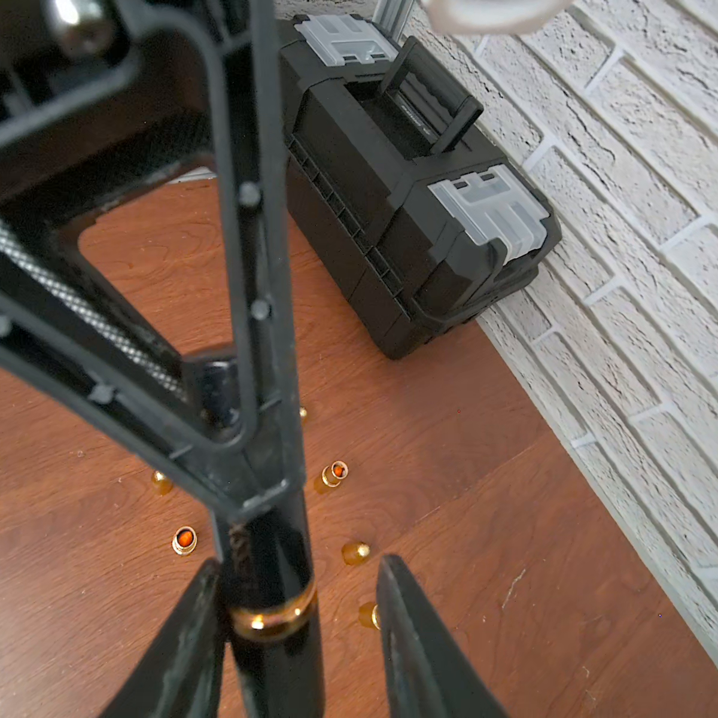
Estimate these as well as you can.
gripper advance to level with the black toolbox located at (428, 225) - 35 centimetres
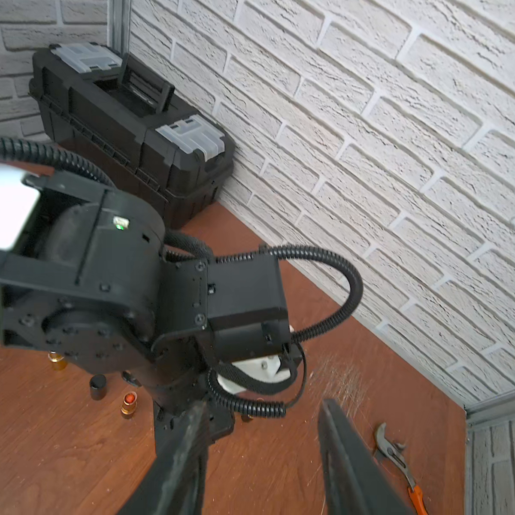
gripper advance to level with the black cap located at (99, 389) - 21 centimetres
